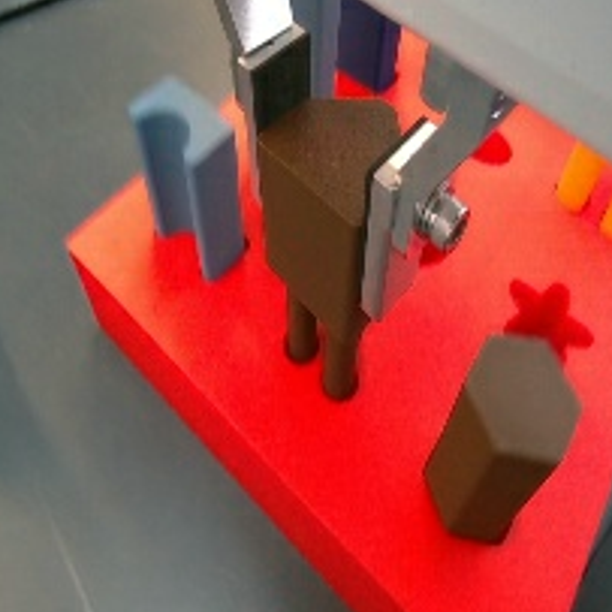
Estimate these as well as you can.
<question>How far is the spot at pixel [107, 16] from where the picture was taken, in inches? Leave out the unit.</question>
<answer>15.9</answer>
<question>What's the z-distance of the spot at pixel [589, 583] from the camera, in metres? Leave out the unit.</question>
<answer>0.190</answer>
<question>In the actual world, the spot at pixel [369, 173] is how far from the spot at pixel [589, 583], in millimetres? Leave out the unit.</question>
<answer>167</answer>
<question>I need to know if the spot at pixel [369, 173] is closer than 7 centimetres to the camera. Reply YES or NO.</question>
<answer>NO</answer>
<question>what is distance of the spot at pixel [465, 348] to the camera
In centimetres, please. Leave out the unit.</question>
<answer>19.5</answer>
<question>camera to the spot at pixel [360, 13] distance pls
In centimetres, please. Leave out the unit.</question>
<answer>25.2</answer>
